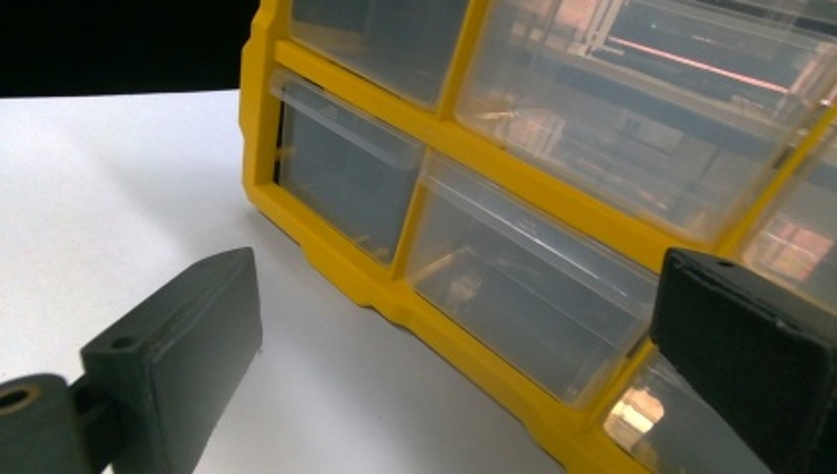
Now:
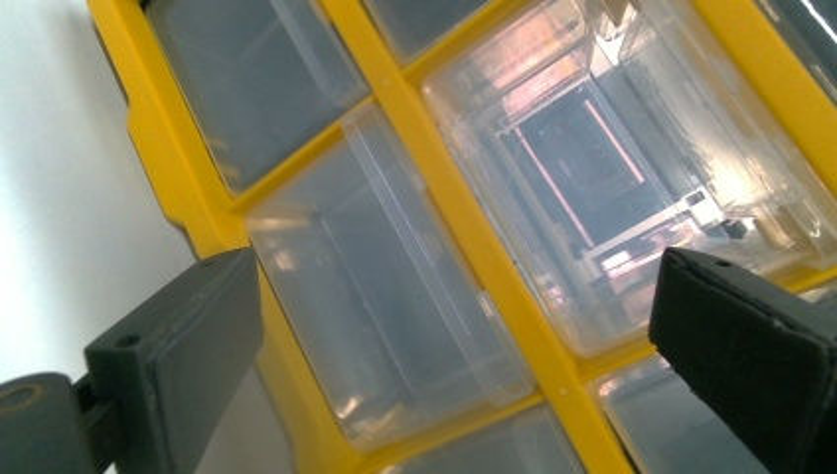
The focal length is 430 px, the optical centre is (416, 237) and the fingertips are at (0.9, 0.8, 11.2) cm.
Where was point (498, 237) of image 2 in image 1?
[576, 190]
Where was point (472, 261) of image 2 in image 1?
[566, 220]
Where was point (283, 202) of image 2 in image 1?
[423, 252]
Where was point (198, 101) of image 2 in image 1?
[335, 218]
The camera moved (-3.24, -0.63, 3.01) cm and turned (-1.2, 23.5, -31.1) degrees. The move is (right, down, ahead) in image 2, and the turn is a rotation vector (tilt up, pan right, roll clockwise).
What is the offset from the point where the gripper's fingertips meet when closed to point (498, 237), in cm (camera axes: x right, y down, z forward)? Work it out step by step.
In image 1: (576, 190)
Lens distortion: small
With the camera's turn undone = (576, 190) rotated by (1.2, -23.5, 31.1) degrees = (404, 223)
Shift in x = 404 − 498 = -94 px
Pixels from centre = 404 − 416 = -12 px
Depth = (focal length × move right − pixels from centre × move ahead) / shift = (430 × (-3.24) − (-12) × 3.01) / (-94) = (-1393.2 − (-36.12)) / (-94) = -1357.08 / (-94) = 14.4 cm
Right of the camera = (x − centre x) × depth / focal length = (498 − 416) × 14.4 / 430 = 2.7 cm
Down from the camera = (y − centre y) × depth / focal length = (237 − 237) × 14.4 / 430 = 0.0 cm
From the fingertips = (right, down, depth) − fingertips = (2.7, 0.0, 14.4) − (0.9, 0.8, 11.2) = (1.8, -0.8, 3.2) cm
Between the fingers? no
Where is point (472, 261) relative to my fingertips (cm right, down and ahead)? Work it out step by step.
In image 1: (566, 220)
Lens distortion: small
With the camera's turn undone = (566, 220) rotated by (1.2, -23.5, 31.1) degrees = (382, 242)
Shift in x = 382 − 472 = -90 px
Pixels from centre = 382 − 416 = -34 px
Depth = (focal length × move right − pixels from centre × move ahead) / shift = (430 × (-3.24) − (-34) × 3.01) / (-90) = (-1393.2 − (-102.34)) / (-90) = -1290.86 / (-90) = 14.3 cm
Right of the camera = (x − centre x) × depth / focal length = (472 − 416) × 14.3 / 430 = 1.9 cm
Down from the camera = (y − centre y) × depth / focal length = (261 − 237) × 14.3 / 430 = 0.8 cm
From the fingertips = (right, down, depth) − fingertips = (1.9, 0.8, 14.3) − (0.9, 0.8, 11.2) = (1.0, 0.0, 3.1) cm
Between the fingers? no
